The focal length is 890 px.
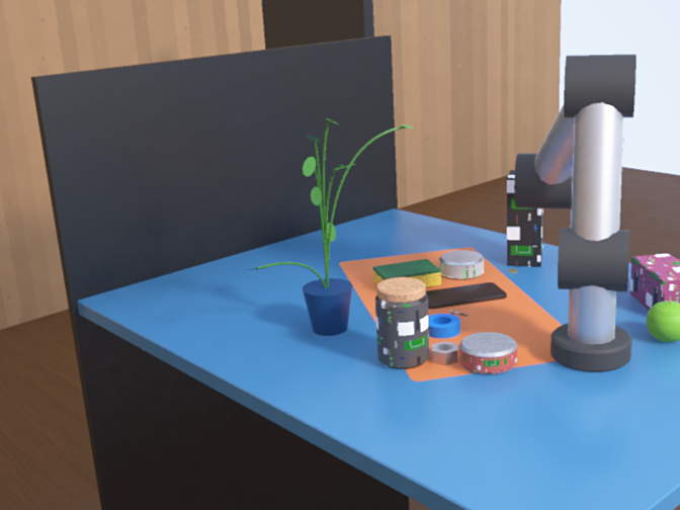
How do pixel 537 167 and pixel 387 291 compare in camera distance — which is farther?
pixel 537 167

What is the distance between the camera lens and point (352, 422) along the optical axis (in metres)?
1.177

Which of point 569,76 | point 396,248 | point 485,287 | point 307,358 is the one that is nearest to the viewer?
point 569,76

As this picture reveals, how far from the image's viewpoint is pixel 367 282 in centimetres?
169.0

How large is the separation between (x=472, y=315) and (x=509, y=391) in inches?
11.23

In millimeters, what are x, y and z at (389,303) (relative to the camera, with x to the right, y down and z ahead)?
(71, 70, 1290)

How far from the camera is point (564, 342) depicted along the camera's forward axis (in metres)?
1.291

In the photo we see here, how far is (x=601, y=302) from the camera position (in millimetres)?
1259

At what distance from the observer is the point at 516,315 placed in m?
1.493

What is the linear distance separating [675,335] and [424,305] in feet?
1.273

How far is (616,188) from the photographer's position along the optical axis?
4.087ft

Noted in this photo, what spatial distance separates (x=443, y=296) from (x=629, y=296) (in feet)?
1.071

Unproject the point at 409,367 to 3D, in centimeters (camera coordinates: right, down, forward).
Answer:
(10.3, 16.7, 131.4)

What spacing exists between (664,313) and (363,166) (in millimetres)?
935

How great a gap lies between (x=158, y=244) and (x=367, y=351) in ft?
1.934

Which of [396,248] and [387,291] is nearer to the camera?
[387,291]

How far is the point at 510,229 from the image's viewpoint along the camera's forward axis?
1.711 meters

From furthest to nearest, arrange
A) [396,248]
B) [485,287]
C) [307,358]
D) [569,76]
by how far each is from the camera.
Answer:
[396,248]
[485,287]
[307,358]
[569,76]

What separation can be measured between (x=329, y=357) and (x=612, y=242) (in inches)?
18.10

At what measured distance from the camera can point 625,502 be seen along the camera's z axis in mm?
966

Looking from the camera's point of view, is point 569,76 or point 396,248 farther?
point 396,248

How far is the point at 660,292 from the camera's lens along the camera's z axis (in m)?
1.424

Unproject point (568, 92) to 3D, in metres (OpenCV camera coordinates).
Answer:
(0.321, -0.229, 1.240)
